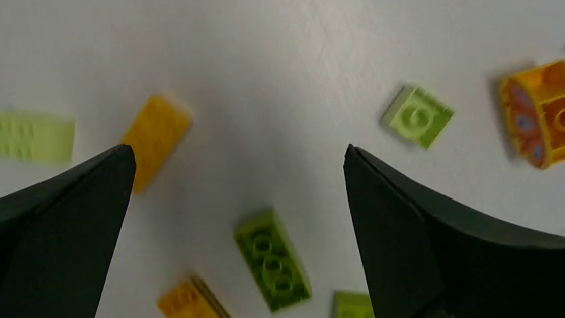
<question>Suppose a hand passes sideways just in front of the lens, blocking the orange lego at (157, 130) earlier than the lime green lego at (265, 246). From which side, left or right, did it enter? Answer in JSON.</question>
<answer>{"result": "left"}</answer>
<question>After a quarter turn counterclockwise, is the orange lego at (157, 130) above or below the lime green lego at (265, 246)? Answer in JSON.</question>
<answer>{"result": "below"}</answer>
